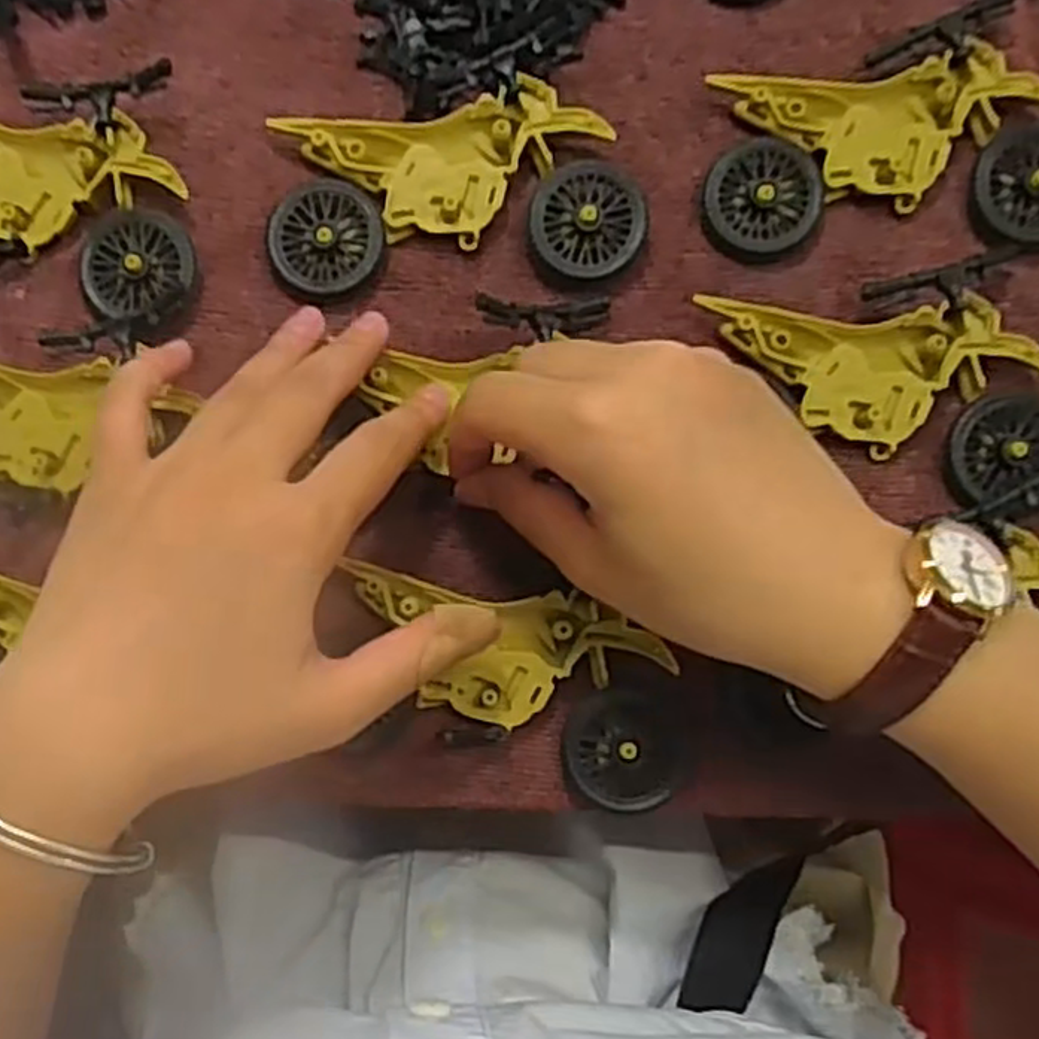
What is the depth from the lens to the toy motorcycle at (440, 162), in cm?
31.6
